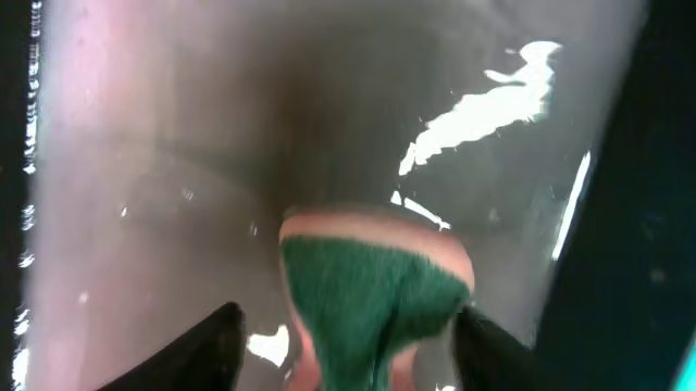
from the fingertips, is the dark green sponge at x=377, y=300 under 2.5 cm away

yes

